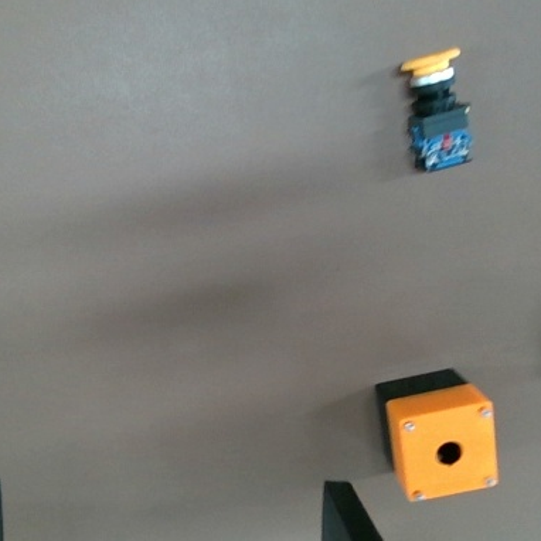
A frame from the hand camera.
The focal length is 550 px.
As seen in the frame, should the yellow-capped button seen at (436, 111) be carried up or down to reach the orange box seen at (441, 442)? Down.
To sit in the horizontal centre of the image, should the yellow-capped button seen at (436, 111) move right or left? Left.
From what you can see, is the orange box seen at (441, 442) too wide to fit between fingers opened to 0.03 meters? Yes.
